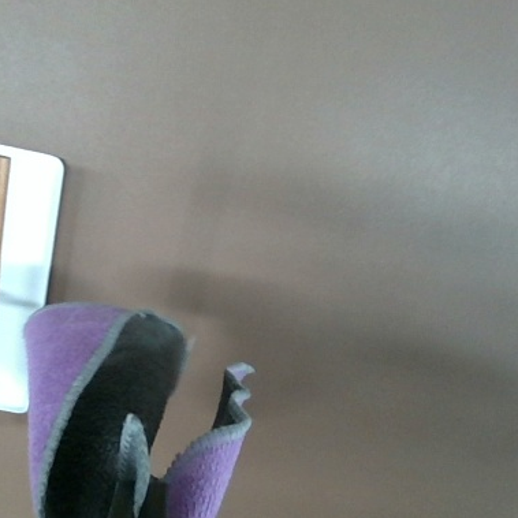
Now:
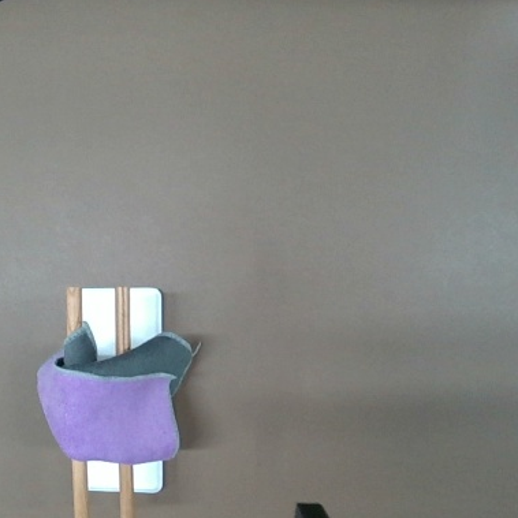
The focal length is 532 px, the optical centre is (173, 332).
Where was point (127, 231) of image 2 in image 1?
[28, 60]
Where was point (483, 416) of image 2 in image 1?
[410, 391]
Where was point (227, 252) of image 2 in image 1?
[166, 127]
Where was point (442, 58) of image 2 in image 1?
out of view
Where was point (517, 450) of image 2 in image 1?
[431, 430]
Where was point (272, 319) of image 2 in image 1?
[205, 232]
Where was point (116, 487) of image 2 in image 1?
out of view
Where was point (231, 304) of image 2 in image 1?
[157, 201]
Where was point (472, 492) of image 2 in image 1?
[372, 464]
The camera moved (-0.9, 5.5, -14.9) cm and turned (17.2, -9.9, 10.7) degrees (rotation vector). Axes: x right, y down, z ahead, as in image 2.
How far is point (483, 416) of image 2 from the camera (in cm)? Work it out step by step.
In image 1: (410, 391)
Lens distortion: small
With the camera's turn undone = (410, 391) rotated by (-17.2, 9.9, -10.7) degrees = (579, 514)
Disparity in y = 514 - 416 = 98 px
Pixels from centre = 514 - 332 = 182 px
Depth = (focal length × move down - pixels from centre × move ahead) / disparity = (532 × 5.5 - 182 × (-14.9)) / 98 = (2926 - (-2711.8)) / 98 = 5637.8 / 98 = 57.5 cm
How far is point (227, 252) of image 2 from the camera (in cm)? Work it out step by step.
In image 1: (166, 127)
Lens distortion: small
With the camera's turn undone = (166, 127) rotated by (-17.2, 9.9, -10.7) degrees = (235, 291)
Disparity in y = 291 - 252 = 39 px
Pixels from centre = 291 - 332 = -41 px
Depth = (focal length × move down - pixels from centre × move ahead) / disparity = (532 × 5.5 - (-41) × (-14.9)) / 39 = (2926 - 610.9) / 39 = 2315.1 / 39 = 59.4 cm
